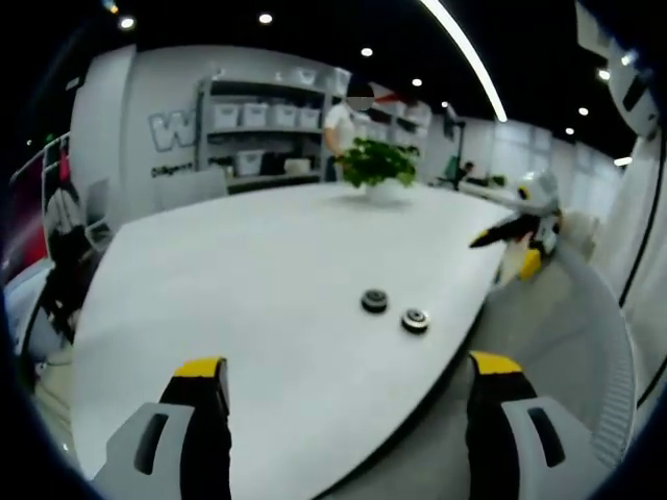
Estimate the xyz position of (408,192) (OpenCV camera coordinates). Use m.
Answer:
(0.444, -0.417, 1.367)

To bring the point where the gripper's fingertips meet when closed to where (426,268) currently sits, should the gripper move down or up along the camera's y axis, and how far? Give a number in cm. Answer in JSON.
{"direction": "up", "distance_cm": 3.1}

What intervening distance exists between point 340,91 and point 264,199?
2.212 m

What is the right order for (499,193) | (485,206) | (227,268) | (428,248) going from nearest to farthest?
1. (227,268)
2. (428,248)
3. (485,206)
4. (499,193)

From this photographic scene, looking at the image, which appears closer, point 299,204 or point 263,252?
point 263,252

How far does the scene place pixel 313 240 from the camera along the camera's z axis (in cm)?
57.0

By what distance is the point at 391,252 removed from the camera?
530 millimetres

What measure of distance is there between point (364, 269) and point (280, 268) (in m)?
0.169

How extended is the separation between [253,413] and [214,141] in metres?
2.825

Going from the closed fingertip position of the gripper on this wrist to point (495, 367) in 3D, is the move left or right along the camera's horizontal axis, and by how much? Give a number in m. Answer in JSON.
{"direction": "right", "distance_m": 0.072}

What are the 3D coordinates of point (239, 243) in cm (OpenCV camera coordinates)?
(-26.2, -3.2, 53.1)

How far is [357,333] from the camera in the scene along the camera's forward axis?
292 mm

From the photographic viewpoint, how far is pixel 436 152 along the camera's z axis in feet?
14.812

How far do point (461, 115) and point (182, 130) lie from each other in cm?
561.4

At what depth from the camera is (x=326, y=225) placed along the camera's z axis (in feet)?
2.230

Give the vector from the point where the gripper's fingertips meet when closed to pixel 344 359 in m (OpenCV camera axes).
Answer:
(0.002, 0.069, 0.135)

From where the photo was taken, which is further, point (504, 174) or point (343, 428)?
point (504, 174)

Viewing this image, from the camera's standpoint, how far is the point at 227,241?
0.536 meters

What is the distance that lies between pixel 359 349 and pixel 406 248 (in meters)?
0.354

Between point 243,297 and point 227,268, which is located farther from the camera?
point 227,268

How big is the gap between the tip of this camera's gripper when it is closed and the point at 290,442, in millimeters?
133

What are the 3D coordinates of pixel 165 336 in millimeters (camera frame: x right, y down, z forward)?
(-257, 120, 233)

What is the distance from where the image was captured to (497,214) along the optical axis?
1.144 metres

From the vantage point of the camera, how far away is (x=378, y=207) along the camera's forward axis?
926 mm

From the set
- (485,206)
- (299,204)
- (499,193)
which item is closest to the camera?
(299,204)

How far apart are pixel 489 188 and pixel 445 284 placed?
3.809m

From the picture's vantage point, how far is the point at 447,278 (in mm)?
432
